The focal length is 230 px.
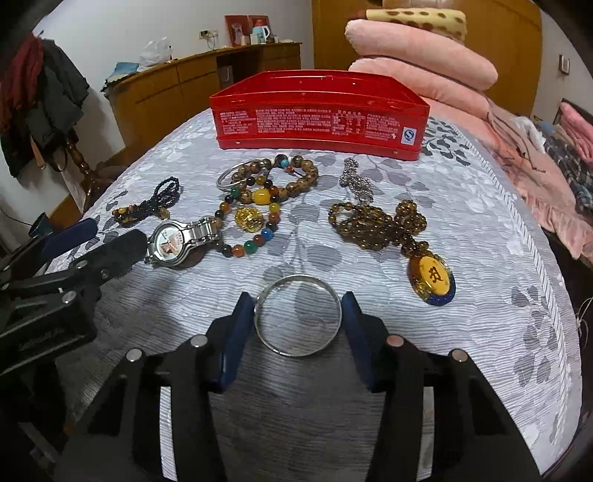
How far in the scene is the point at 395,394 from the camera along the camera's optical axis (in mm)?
49

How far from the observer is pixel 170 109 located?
3.895 feet

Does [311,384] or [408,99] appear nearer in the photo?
[311,384]

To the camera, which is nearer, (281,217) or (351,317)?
(351,317)

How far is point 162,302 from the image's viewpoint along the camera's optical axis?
0.405 ft

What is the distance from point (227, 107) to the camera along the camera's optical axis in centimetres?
20.8

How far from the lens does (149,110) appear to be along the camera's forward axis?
1.051m

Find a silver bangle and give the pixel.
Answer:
[281,347]

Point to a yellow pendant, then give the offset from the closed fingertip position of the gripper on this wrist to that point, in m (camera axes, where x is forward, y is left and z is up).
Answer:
[432, 278], offset (-0.008, -0.081, 0.015)

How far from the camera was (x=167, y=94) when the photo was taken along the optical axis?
1101 millimetres

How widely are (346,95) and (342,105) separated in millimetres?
12

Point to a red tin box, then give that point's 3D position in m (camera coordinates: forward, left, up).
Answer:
(319,111), at (0.200, -0.021, 0.132)

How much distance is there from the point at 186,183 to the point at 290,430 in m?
0.224

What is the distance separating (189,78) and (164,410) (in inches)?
71.28

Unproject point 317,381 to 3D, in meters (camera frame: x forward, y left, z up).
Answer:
(0.094, -0.010, -0.066)

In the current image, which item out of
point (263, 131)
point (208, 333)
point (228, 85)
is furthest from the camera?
point (228, 85)

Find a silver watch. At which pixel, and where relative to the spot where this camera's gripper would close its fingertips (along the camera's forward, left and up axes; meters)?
(178, 243), offset (0.003, 0.078, 0.037)

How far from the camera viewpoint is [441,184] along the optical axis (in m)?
0.193

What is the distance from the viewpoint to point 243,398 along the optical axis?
0.088 metres

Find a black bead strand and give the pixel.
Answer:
[148,208]

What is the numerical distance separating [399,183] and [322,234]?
0.330 ft

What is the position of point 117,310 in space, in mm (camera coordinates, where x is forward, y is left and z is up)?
(116, 126, -47)
